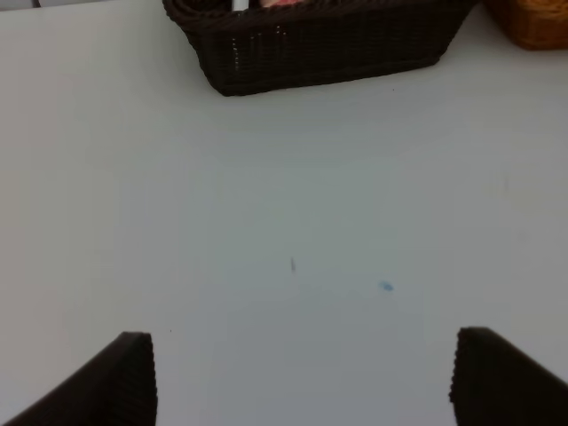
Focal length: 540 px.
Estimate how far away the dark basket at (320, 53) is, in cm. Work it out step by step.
Actual size ≈ 24.9 cm
Edges: (193, 48), (446, 48)
Size in pixels = 446 − 193 = 253 px
Distance from the camera = focal length × actual size / size in pixels = 540 × 24.9 / 253 = 53.1 cm
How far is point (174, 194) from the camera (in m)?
0.47
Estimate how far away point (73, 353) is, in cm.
37.5
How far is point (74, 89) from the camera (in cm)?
54.5
